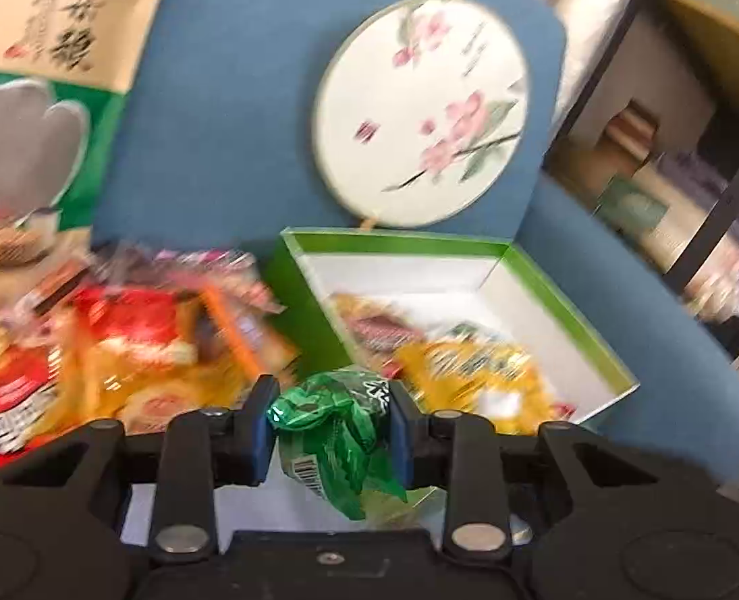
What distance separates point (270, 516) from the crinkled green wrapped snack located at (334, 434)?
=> My estimate is 15.8 cm.
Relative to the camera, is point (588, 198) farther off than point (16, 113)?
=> Yes
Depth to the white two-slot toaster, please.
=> I don't see the white two-slot toaster anywhere in the frame.
